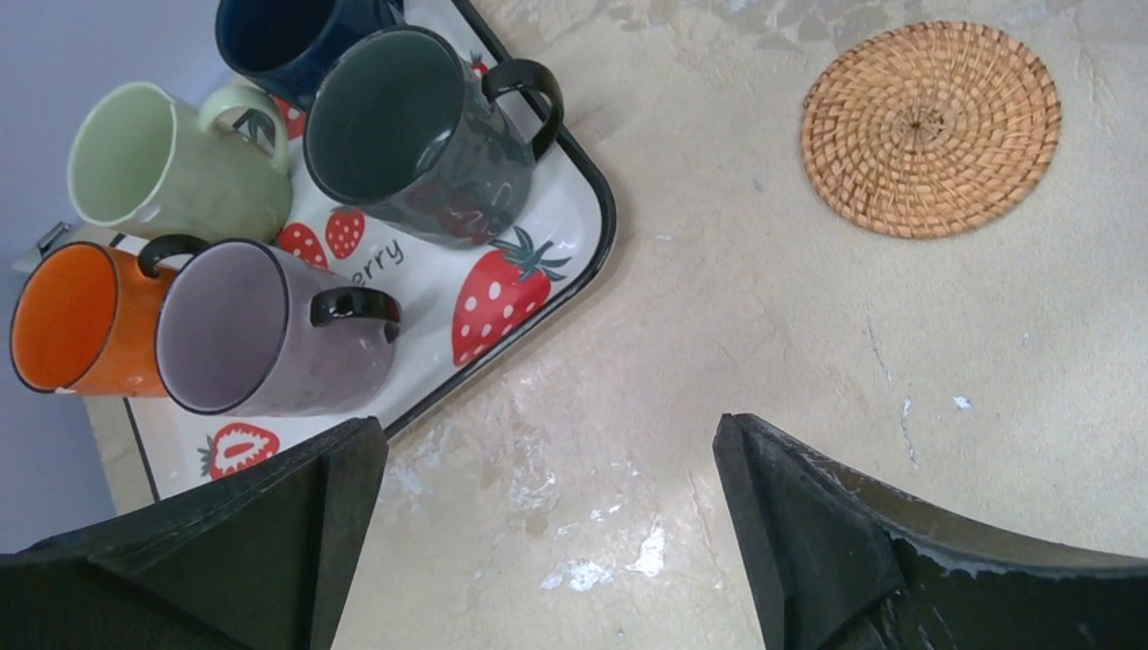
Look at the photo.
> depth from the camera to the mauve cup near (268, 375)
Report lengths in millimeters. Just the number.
265
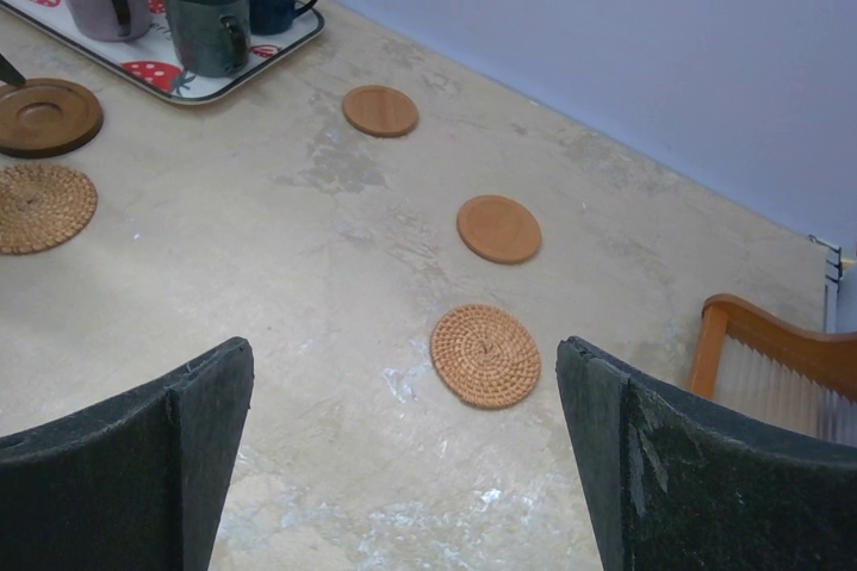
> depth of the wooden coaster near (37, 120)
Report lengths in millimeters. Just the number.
509
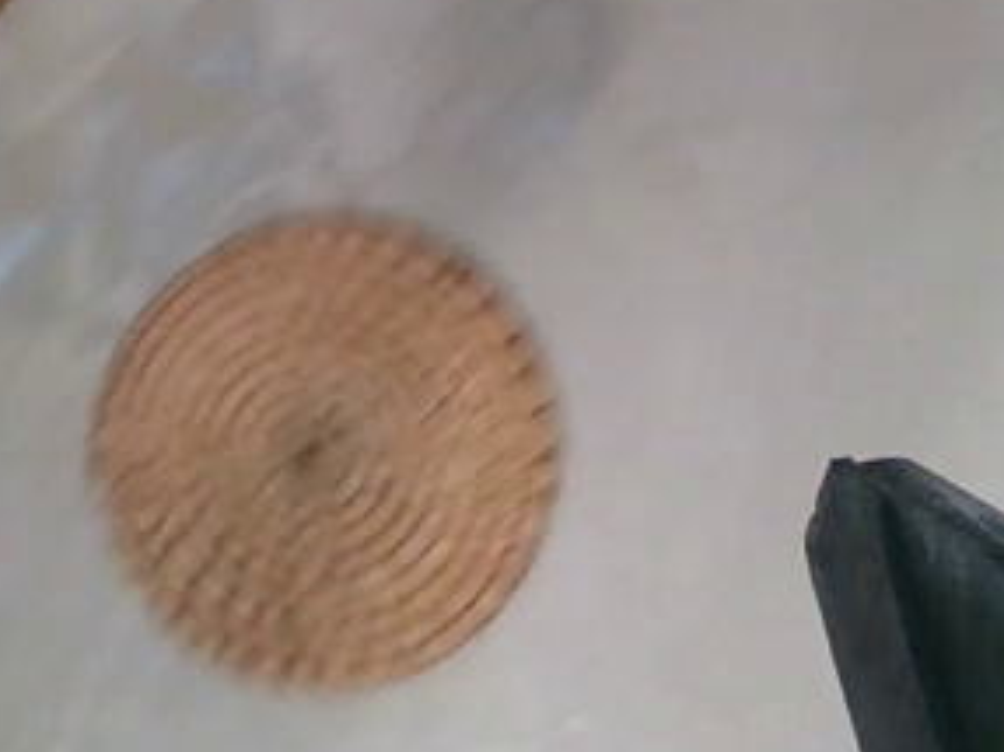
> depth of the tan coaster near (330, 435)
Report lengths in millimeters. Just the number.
345
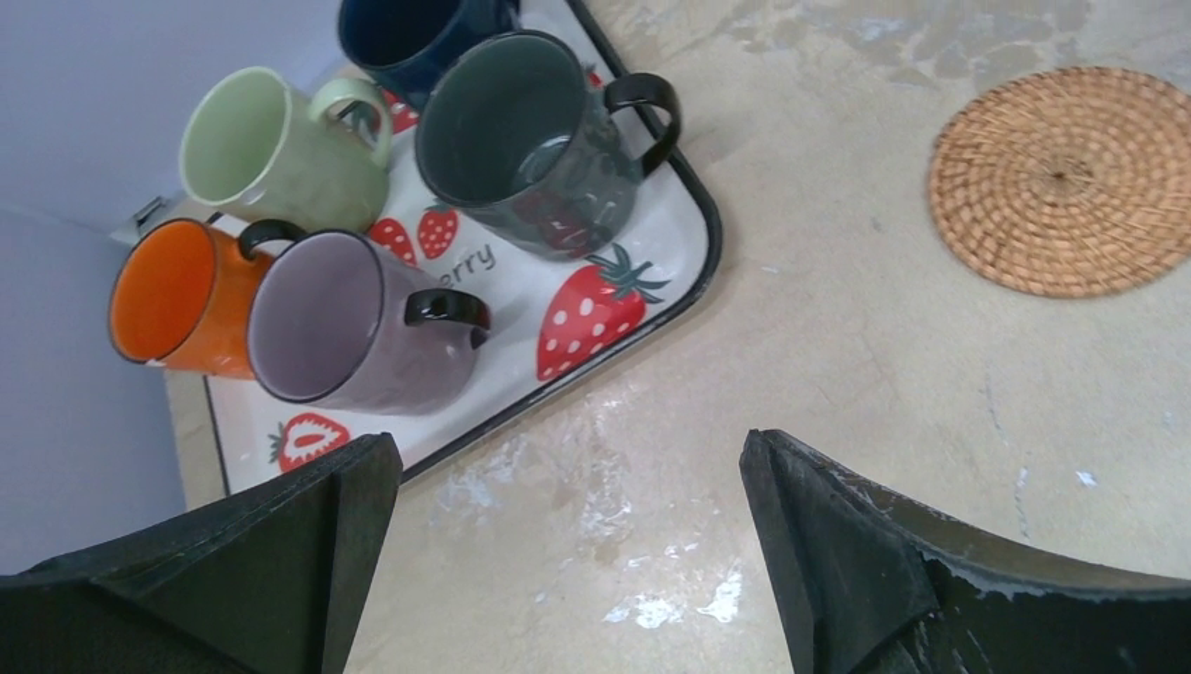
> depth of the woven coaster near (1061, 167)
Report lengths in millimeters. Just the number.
261
